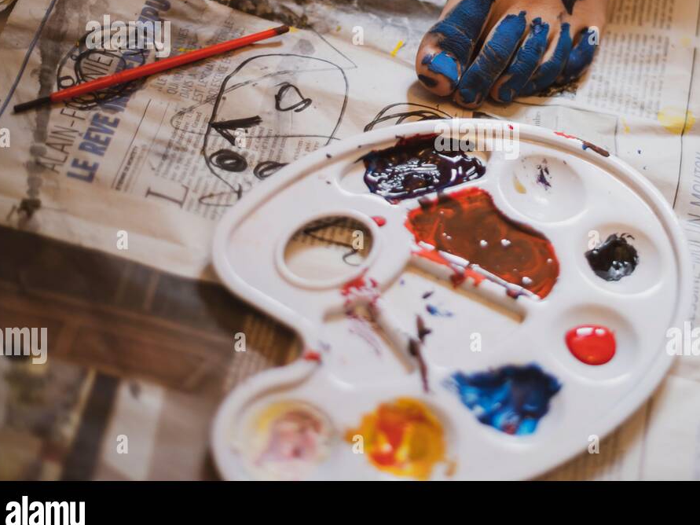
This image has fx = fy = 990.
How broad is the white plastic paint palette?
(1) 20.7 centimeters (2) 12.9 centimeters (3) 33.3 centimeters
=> (1)
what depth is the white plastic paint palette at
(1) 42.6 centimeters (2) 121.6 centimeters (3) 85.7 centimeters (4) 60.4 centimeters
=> (1)
